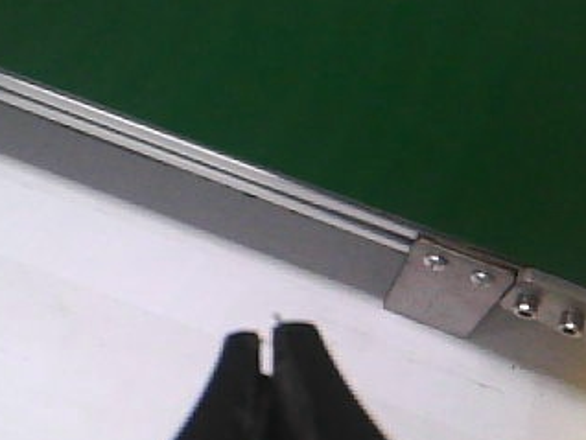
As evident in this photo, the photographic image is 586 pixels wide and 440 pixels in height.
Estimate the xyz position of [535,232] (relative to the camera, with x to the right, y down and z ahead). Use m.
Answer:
(0.078, 0.004, 0.298)

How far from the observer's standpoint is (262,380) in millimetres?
99

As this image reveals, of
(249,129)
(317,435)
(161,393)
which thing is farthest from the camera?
(161,393)

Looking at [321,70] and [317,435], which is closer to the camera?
[317,435]

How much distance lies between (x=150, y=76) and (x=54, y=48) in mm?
35

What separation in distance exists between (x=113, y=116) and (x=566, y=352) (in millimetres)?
193

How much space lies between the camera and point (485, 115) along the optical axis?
1.031 ft

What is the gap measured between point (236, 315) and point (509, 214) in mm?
112

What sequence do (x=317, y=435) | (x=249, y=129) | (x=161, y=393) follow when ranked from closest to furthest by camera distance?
(x=317, y=435) → (x=249, y=129) → (x=161, y=393)

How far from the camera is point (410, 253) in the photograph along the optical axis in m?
0.313

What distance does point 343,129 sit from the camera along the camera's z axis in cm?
30.7

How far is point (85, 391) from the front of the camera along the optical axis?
33.3 cm

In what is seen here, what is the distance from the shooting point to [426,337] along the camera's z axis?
35.3cm

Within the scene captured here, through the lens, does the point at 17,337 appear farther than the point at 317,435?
Yes

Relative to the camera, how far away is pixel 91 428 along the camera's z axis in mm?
328

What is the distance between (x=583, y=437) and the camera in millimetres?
344

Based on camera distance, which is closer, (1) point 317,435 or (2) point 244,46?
(1) point 317,435

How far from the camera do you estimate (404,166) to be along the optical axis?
0.303 meters

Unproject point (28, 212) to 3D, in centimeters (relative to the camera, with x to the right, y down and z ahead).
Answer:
(-10.5, -0.3, 36.0)

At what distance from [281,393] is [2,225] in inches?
11.22

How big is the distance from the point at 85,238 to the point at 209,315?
0.058 m

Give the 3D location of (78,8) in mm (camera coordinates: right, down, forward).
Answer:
(-76, -75, 317)

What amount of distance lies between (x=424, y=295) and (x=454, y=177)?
0.050 metres
